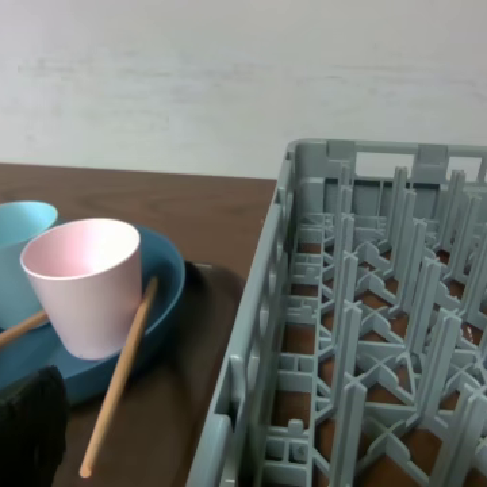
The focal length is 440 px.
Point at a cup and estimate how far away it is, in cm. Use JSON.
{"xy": [83, 257], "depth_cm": 32.8}
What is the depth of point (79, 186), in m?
0.603
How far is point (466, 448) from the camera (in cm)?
21.3
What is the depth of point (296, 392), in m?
0.294
